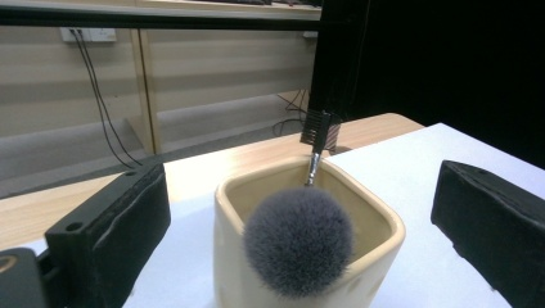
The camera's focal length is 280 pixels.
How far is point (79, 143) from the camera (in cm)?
129.8
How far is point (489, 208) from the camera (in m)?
0.072
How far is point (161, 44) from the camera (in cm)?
121.6
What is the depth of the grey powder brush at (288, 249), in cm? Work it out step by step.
True size ≈ 3.1 cm
Edges: (259, 274), (340, 205)
Size in the image = √((340 - 259)² + (274 - 205)²) = 106 px
Distance from the camera = focal length × true size / size in the image = 280 × 3.1 / 106 = 8.2 cm
